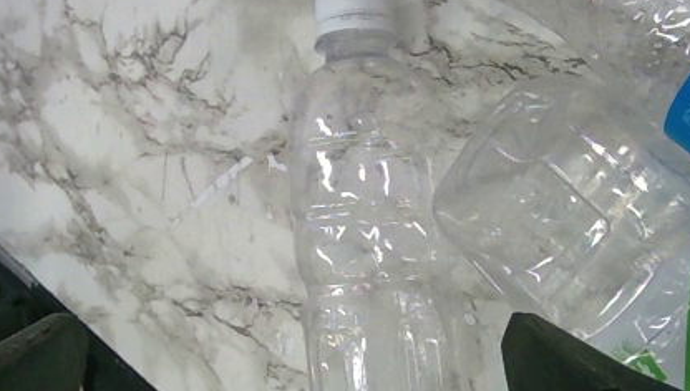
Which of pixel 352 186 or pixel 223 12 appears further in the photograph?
pixel 223 12

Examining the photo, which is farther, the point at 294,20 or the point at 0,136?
the point at 0,136

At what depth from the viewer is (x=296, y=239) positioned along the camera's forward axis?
344mm

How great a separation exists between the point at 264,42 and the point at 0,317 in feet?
1.098

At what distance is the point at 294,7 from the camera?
0.353m

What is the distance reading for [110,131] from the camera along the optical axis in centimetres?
47.5

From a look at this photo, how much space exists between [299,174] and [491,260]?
148 mm

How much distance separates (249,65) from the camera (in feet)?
1.240

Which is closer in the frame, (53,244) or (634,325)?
(634,325)

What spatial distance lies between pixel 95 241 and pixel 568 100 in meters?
0.379

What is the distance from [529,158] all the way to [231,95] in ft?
0.722

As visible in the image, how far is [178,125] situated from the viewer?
424 millimetres

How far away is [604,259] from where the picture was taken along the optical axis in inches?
7.55

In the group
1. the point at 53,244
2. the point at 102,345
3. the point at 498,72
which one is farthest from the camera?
the point at 53,244

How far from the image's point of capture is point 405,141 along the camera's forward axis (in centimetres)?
31.3

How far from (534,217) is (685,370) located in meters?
0.056

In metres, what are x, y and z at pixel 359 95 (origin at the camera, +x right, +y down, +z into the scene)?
(0.006, -0.045, 0.326)

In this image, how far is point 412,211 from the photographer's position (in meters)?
0.309

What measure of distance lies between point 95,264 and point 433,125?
0.301 meters

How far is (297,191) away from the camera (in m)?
0.351

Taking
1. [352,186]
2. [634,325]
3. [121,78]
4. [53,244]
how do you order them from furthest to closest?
1. [53,244]
2. [121,78]
3. [352,186]
4. [634,325]

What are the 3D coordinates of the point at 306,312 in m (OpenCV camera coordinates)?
(-0.018, 0.055, 0.333)

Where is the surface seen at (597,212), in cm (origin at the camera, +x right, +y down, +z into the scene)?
(6.8, 0.5, 19.5)
